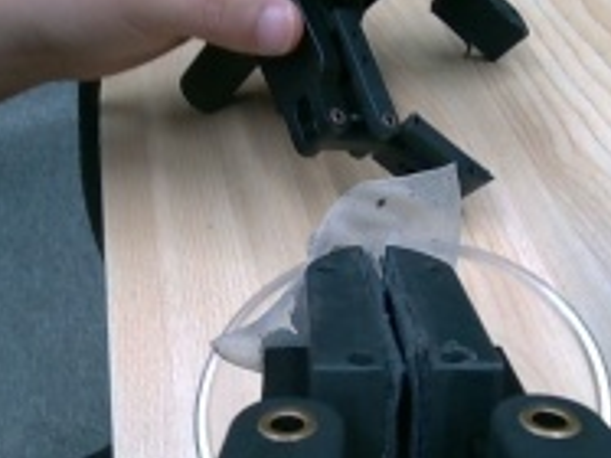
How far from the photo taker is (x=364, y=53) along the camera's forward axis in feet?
0.801

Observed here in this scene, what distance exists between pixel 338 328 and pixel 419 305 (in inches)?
0.47

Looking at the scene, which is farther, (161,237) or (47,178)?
(47,178)

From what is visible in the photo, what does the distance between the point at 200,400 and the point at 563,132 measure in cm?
17.8

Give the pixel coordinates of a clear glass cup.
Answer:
[573,368]

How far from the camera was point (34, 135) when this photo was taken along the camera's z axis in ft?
5.320

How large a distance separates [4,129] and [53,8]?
153.7 cm

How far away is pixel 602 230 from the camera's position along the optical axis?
25.2 cm

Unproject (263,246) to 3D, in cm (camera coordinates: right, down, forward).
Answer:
(-1.6, 0.7, 27.6)

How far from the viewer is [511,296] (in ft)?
0.790

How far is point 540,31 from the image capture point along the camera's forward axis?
0.337m

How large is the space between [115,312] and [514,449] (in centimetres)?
22.0

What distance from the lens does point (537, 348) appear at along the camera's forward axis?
226 mm

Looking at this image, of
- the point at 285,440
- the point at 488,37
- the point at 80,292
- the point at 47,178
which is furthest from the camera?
the point at 47,178

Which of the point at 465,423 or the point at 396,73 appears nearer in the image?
the point at 465,423

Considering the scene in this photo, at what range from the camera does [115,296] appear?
0.273 m

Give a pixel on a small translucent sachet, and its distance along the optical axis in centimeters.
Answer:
(390, 217), 15.1 centimeters

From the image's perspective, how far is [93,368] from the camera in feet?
3.805

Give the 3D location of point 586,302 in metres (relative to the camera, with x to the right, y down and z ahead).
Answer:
(0.093, 0.024, 0.233)
